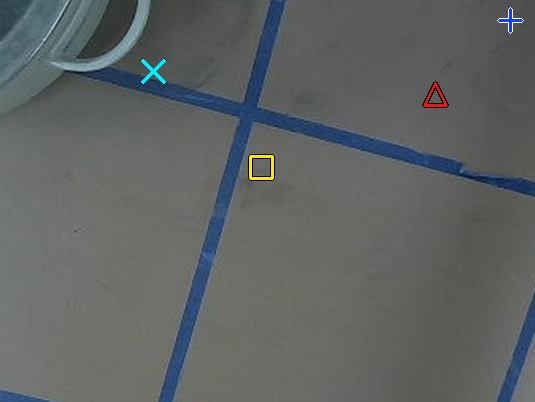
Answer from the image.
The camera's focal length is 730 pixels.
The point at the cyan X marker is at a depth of 484 mm.
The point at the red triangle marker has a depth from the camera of 510 mm.
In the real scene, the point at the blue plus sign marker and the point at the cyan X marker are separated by 244 mm, point to point.
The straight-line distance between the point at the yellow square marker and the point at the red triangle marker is 129 mm.
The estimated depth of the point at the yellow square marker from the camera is 505 mm.
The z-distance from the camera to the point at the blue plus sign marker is 507 mm.
